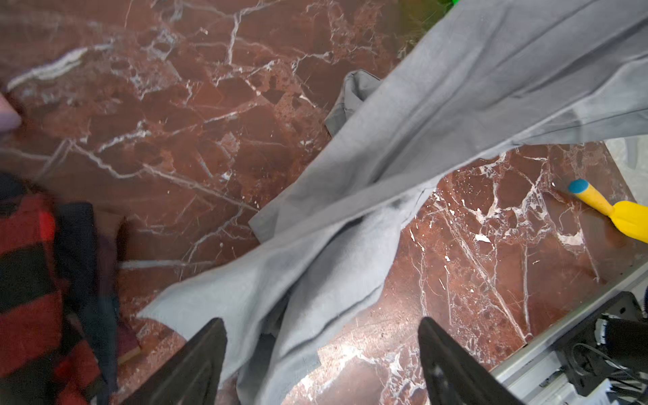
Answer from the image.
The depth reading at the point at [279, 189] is 30 centimeters.
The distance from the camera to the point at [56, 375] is 16 centimeters.
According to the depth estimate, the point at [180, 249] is 26 centimeters from the camera.
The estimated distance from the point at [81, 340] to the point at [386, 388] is 31 centimeters.
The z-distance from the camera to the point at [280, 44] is 34 centimeters.
